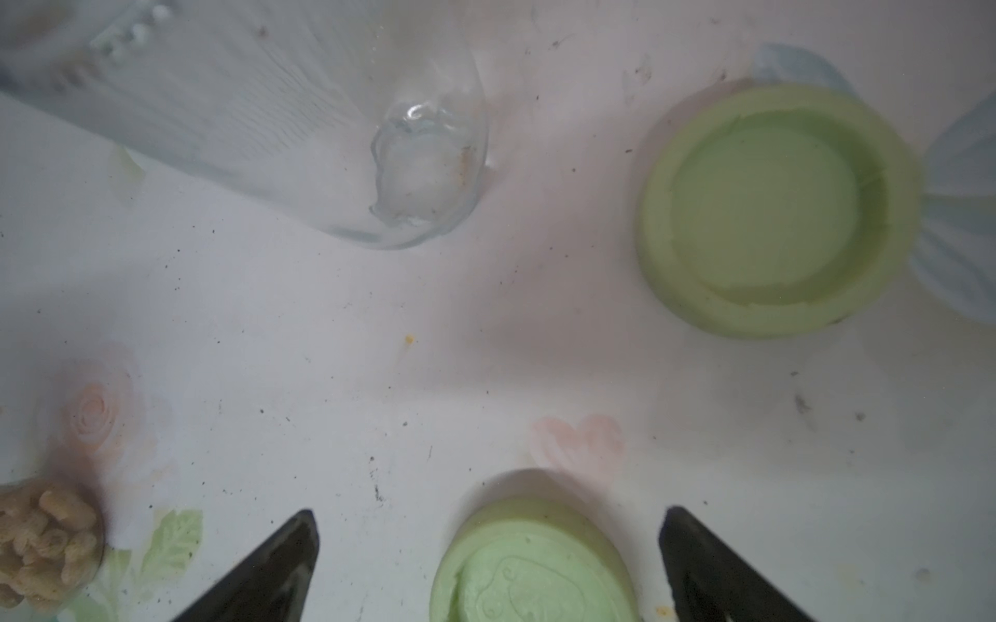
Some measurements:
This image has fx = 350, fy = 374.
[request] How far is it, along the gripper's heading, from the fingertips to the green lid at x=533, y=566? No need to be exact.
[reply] That'd be 2 centimeters.
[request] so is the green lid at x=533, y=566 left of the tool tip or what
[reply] no
